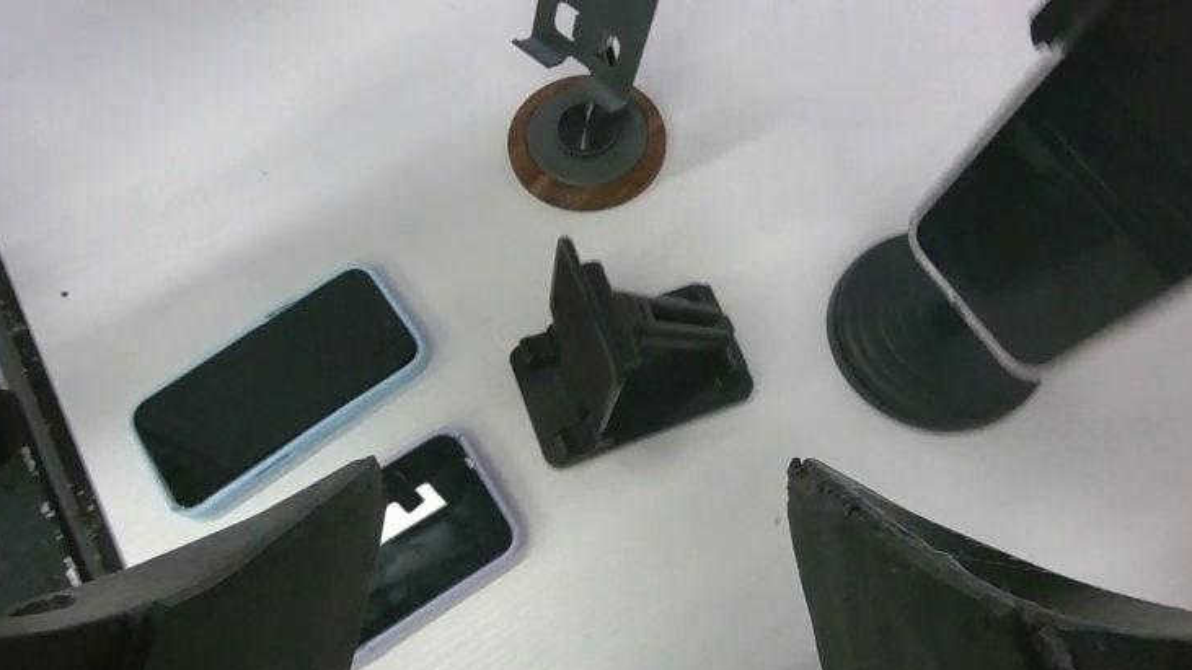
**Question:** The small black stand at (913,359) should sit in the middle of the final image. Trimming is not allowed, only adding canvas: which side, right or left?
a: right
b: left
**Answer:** a

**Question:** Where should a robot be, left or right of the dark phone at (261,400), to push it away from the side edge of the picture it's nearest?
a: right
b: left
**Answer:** b

